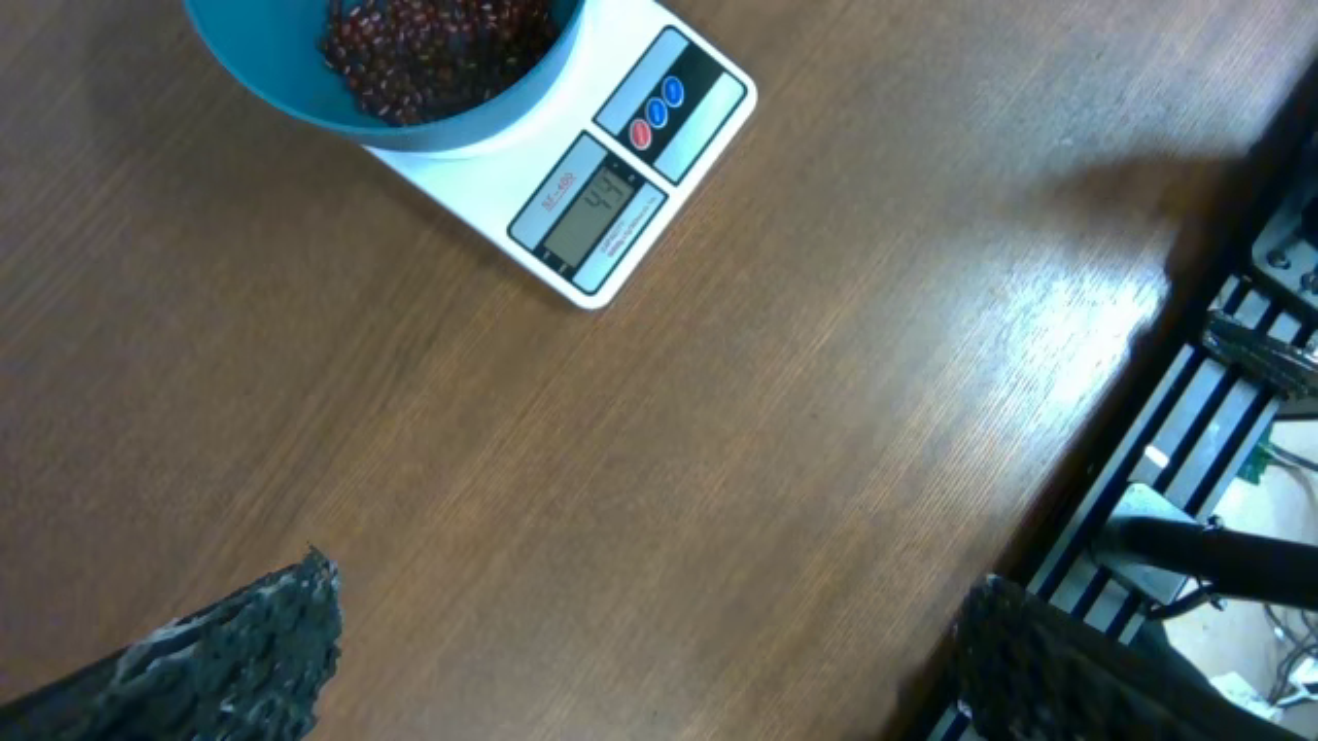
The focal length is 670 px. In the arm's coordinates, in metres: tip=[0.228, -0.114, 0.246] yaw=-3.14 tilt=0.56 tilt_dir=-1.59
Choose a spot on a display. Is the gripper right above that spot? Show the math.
Display: pixel (579, 229)
Where the gripper would land: (649, 486)
Offset right in the image ≈ -0.038 m
Offset up in the image ≈ 0.132 m
Image right, in the arm's axes = (cos(yaw), sin(yaw)) = (cos(-3.14), sin(-3.14)) = (-1.000, -0.002)
Image up, in the arm's axes = (-sin(yaw), cos(yaw)) = (0.002, -1.000)
Move = offset right · image right + offset up · image up = -0.038 · (-1.000, -0.002) + 0.132 · (0.002, -1.000) = (0.038, -0.132) m
New position = tip + move = (0.228, -0.114) + (0.038, -0.132) = (0.266, -0.246) m
Length of the move = √(0.038² + (-0.132)²) = 0.137 m
Lined up (within 0.02 m)? 0.137 ≥ 0.02, so no
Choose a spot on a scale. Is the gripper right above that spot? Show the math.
Scale: pixel (573, 186)
Where the gripper would land: (649, 486)
Offset right in the image ≈ -0.042 m
Offset up in the image ≈ 0.154 m
Image right, in the arm's axes = (cos(yaw), sin(yaw)) = (cos(-3.14), sin(-3.14)) = (-1.000, -0.002)
Image up, in the arm's axes = (-sin(yaw), cos(yaw)) = (0.002, -1.000)
Move = offset right · image right + offset up · image up = -0.042 · (-1.000, -0.002) + 0.154 · (0.002, -1.000) = (0.042, -0.154) m
New position = tip + move = (0.228, -0.114) + (0.042, -0.154) = (0.270, -0.268) m
Length of the move = √(0.042² + (-0.154)²) = 0.160 m
Lined up (within 0.02 m)? 0.160 ≥ 0.02, so no
